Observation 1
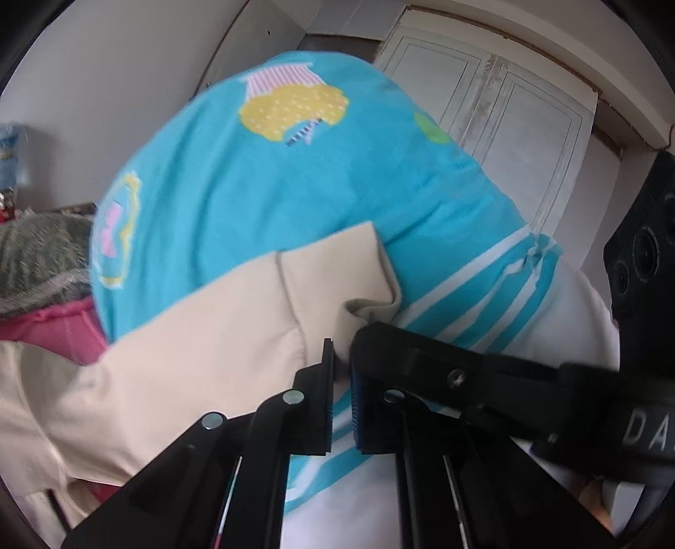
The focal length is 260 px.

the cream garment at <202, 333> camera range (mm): 164
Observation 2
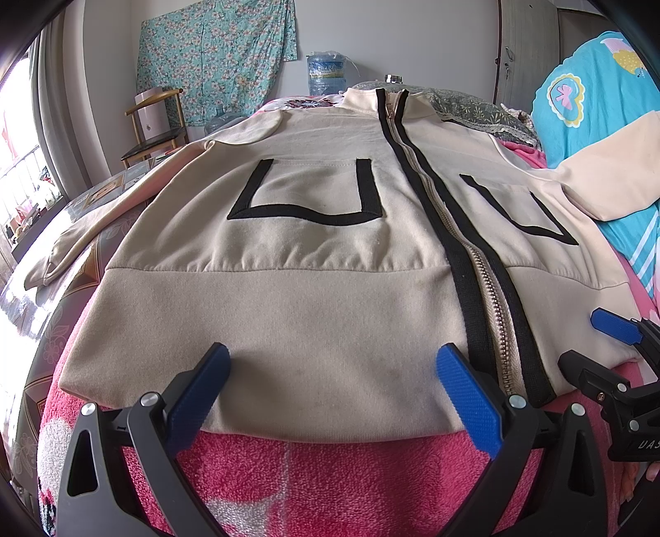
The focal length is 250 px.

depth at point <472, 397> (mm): 74
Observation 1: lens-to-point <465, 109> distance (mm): 1239
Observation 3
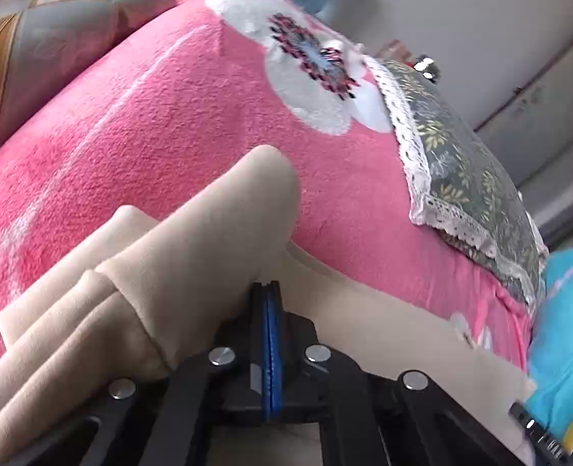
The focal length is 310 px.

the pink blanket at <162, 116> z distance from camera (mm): 132
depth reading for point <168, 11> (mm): 194
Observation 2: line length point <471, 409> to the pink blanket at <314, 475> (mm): 66
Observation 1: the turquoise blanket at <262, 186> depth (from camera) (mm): 210
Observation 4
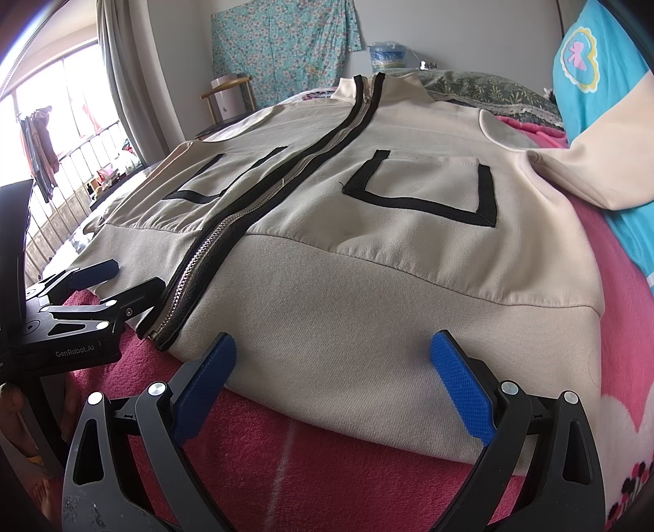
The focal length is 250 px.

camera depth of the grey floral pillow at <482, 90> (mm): 372
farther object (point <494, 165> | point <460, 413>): point <494, 165>
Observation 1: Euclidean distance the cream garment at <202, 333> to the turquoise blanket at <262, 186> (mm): 132
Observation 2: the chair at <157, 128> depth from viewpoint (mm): 1347
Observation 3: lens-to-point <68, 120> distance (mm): 102
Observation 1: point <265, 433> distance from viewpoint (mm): 62
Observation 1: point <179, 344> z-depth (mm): 166
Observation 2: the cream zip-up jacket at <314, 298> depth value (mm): 128
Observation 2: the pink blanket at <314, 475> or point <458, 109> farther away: point <458, 109>
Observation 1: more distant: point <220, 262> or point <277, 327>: point <220, 262>
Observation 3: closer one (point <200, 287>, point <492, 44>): point <200, 287>
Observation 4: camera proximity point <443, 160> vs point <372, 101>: point <443, 160>
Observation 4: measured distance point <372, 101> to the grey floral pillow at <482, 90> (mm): 276
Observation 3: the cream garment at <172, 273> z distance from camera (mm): 84
